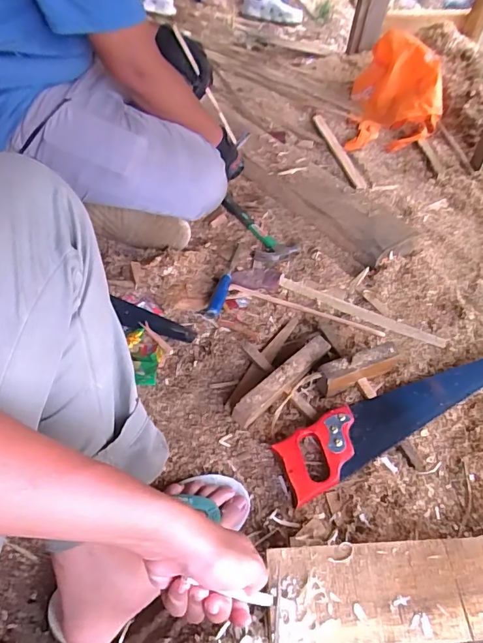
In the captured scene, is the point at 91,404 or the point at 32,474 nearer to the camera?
the point at 32,474

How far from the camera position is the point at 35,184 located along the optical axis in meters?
0.368

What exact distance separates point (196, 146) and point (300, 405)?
536mm

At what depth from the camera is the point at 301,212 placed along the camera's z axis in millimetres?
1024

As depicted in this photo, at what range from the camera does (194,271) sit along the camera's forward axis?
2.896ft

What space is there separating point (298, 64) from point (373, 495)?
1435 millimetres

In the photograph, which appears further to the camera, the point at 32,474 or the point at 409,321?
the point at 409,321

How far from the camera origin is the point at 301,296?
840 mm

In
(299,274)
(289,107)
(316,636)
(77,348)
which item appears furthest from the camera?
(289,107)

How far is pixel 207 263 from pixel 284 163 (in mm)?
340

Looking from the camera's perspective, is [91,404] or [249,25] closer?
[91,404]

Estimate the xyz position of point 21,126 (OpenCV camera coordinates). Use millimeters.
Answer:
(-401, -357, 818)

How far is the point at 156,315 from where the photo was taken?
32.05 inches

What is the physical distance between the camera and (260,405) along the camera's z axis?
65.8 centimetres

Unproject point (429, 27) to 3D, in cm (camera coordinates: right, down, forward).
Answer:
(54.6, -85.5, 130.3)

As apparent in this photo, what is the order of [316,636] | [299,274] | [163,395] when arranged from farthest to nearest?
[299,274], [163,395], [316,636]

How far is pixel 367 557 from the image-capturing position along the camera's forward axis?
508mm

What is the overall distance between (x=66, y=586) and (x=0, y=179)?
397 millimetres

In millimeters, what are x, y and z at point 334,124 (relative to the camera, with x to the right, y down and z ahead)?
(269, -571, 1297)

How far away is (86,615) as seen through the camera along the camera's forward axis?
46.8 cm

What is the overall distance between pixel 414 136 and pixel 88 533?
4.076 feet

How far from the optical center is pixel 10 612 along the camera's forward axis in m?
0.521

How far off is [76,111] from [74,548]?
0.721m
